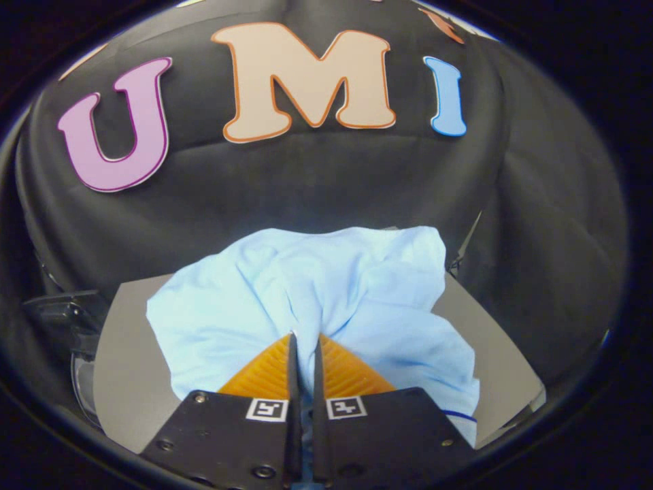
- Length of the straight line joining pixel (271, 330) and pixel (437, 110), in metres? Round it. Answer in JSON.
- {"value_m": 0.61}
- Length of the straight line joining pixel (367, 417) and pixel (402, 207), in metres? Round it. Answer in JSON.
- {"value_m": 0.57}
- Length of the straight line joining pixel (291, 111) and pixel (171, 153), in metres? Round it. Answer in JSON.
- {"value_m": 0.24}
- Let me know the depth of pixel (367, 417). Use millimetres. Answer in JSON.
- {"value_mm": 53}
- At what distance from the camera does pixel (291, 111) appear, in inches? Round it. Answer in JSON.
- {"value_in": 13}
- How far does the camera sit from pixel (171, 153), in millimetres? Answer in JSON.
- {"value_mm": 307}
